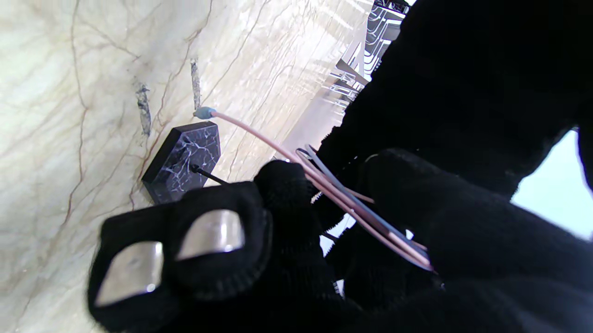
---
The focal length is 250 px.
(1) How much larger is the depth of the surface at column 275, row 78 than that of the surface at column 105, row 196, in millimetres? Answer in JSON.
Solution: {"estimate_mm": 193}
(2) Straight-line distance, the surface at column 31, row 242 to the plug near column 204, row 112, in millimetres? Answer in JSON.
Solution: {"estimate_mm": 149}
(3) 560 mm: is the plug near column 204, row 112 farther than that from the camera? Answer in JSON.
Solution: {"estimate": false}
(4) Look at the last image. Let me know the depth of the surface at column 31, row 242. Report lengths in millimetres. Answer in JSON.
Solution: {"estimate_mm": 149}
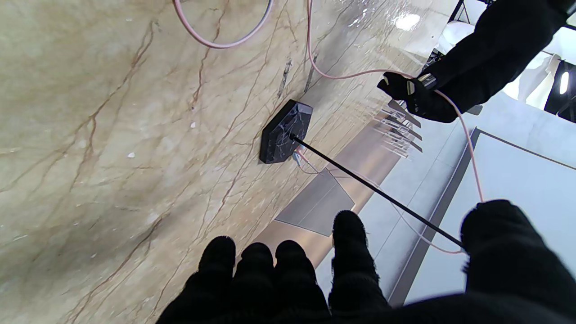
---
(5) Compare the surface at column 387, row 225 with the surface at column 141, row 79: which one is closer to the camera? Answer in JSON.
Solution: {"estimate": "surface at column 141, row 79"}
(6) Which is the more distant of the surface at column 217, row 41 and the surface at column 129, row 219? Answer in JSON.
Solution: {"estimate": "surface at column 129, row 219"}
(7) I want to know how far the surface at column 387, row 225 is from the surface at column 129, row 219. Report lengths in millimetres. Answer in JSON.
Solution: {"estimate_mm": 568}
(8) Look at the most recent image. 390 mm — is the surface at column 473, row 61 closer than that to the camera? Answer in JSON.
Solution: {"estimate": true}
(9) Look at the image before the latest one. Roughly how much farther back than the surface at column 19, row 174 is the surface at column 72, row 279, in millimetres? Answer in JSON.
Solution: {"estimate_mm": 66}
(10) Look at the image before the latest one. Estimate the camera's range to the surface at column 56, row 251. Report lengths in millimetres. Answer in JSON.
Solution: {"estimate_mm": 168}
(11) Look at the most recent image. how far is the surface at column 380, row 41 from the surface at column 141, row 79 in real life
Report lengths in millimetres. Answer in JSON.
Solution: {"estimate_mm": 406}
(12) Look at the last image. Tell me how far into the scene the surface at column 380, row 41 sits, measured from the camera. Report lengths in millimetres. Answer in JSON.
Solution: {"estimate_mm": 425}
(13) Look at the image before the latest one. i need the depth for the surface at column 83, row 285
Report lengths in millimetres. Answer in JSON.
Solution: {"estimate_mm": 206}
